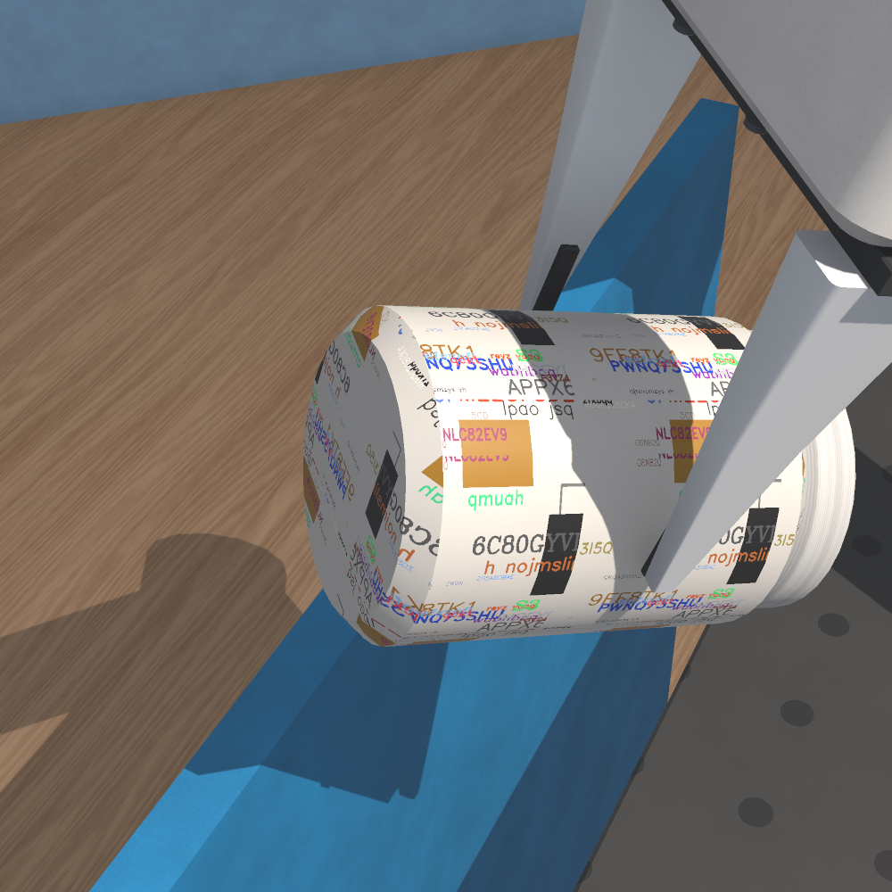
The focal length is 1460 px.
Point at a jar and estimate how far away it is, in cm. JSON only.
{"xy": [541, 475], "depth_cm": 31.5}
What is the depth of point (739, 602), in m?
0.36
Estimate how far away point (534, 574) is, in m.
0.32
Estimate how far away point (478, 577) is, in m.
0.32
